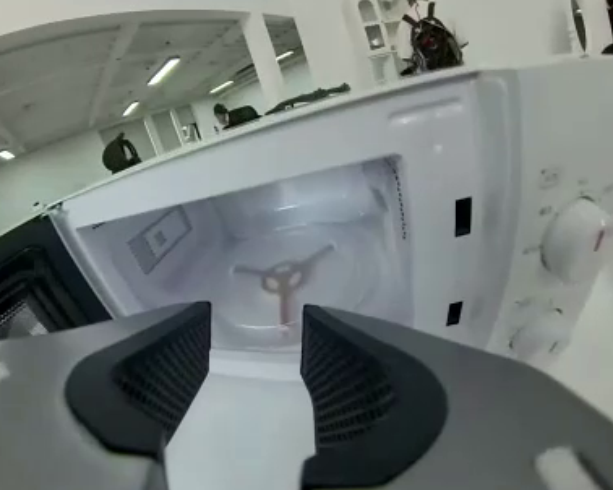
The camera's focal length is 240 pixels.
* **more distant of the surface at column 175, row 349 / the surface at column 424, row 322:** surface at column 424, row 322
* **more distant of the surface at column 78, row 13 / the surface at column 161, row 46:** surface at column 161, row 46
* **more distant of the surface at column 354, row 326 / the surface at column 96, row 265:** surface at column 96, row 265
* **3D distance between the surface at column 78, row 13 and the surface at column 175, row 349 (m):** 2.800
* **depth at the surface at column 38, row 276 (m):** 0.143
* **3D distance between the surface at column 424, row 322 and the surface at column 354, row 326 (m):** 0.134
